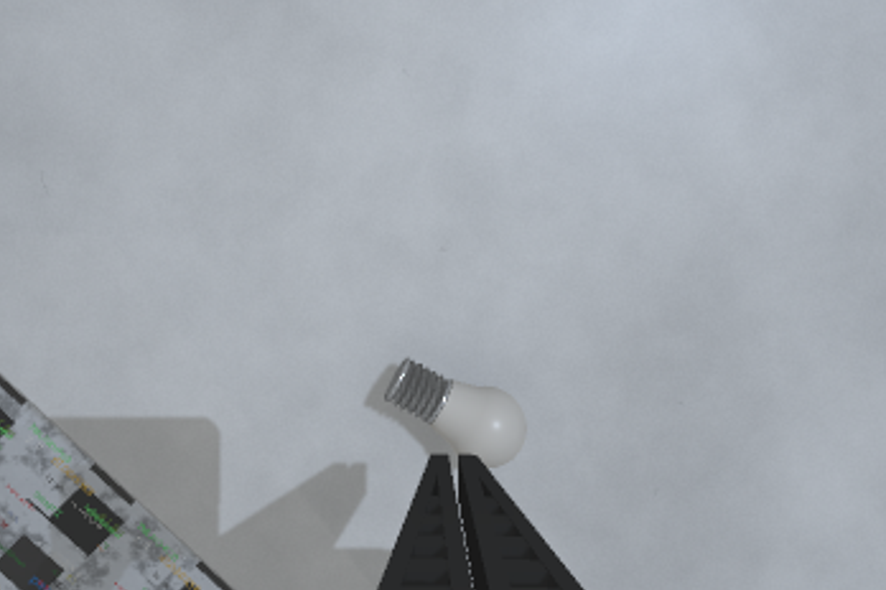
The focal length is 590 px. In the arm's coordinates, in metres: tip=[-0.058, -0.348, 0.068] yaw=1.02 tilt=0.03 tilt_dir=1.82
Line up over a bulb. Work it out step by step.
Bulb: pixel (462, 413)
Going straight down, the gripper lands at: (439, 418)
Gap right in the image ≈ 0.006 m
Gap up in the image ≈ 0.002 m
Image right, in the arm's axes = (cos(yaw), sin(yaw)) = (cos(1.02), sin(1.02)) = (0.523, 0.852)
Image up, in the arm's axes = (-sin(yaw), cos(yaw)) = (-0.852, 0.523)
Move = gap right × image right + gap up × image up = 0.006 × (0.523, 0.852) + 0.002 × (-0.852, 0.523) = (0.001, 0.006) m
Goal = tip + move = (-0.058, -0.348) + (0.001, 0.006) = (-0.057, -0.342) m
Length of the move = √(0.001² + 0.006²) = 0.006 m
Lined up before the move (within 0.02 m)? 0.006 < 0.02, so yes
